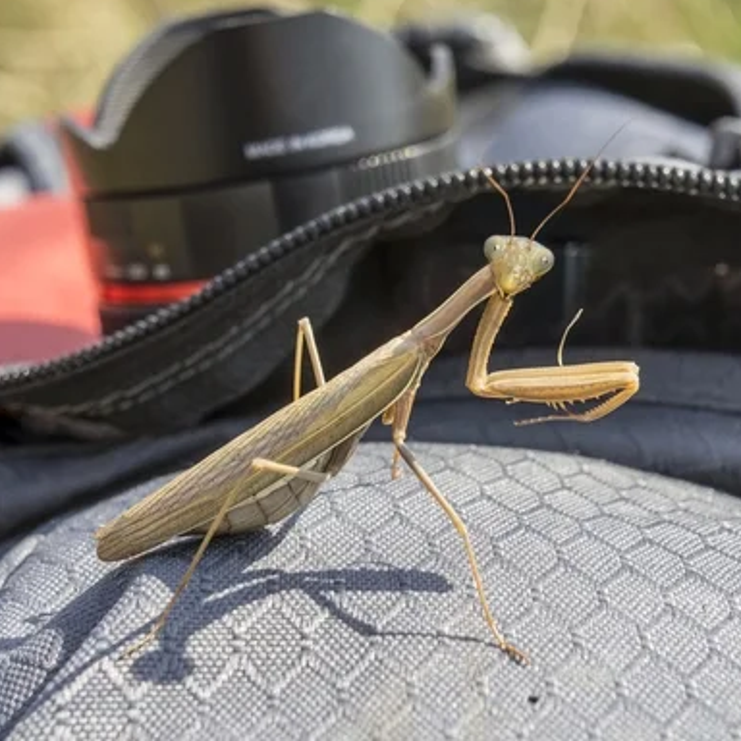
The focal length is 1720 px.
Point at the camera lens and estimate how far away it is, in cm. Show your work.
Position in the image: (247, 139)
Edge pixels: (85, 213), (448, 54)
Size in pixels = √((448 − 85)² + (213 − 54)²) = 396 px
Real size ≈ 9.0 cm
Depth = focal length × real size / size in pixels = 1720 × 9.0 / 396 = 39.1 cm
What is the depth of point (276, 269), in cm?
35.1
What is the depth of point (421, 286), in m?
0.376
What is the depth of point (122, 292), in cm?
40.6
